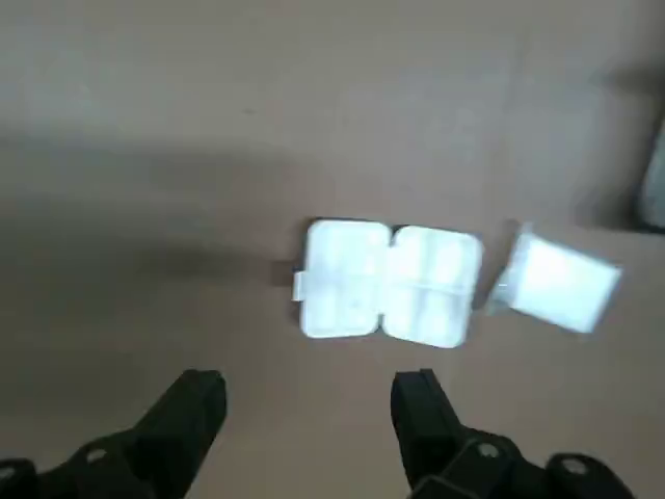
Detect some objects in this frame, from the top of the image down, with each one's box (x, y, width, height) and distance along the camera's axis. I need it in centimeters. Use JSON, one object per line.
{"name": "open white plastic case", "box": [294, 219, 188, 129], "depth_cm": 38.5}
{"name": "white plastic packet", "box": [488, 226, 133, 108], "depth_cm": 38.1}

